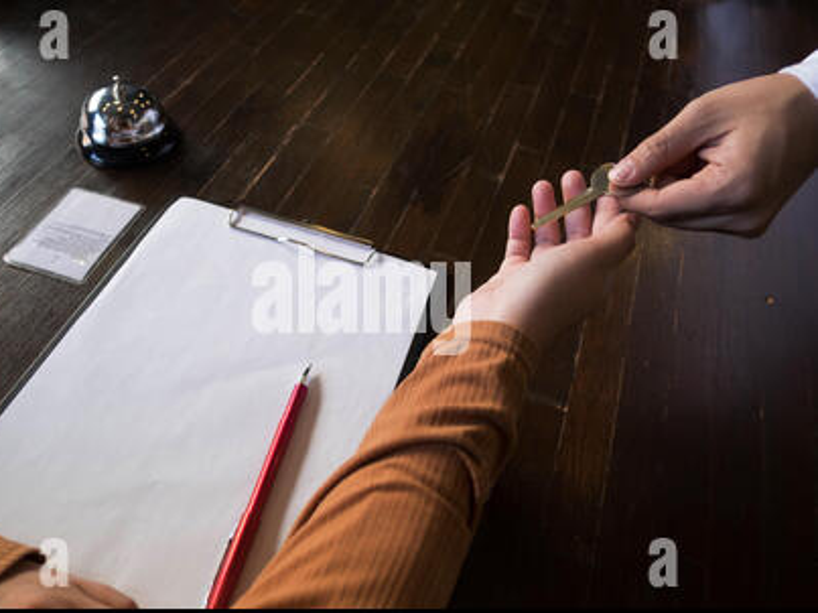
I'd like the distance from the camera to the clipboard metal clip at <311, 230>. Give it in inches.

18.7 inches

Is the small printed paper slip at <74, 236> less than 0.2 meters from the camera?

no

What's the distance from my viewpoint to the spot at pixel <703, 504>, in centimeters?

42.5 centimeters

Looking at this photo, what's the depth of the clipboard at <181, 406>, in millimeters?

384 millimeters

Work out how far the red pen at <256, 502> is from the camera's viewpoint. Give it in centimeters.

34.7 centimeters

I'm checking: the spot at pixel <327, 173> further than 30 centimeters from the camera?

yes

